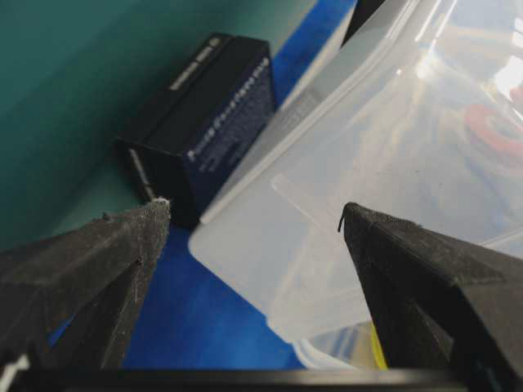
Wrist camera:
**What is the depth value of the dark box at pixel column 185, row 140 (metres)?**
0.329 metres

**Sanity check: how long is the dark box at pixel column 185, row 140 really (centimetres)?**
14.3 centimetres

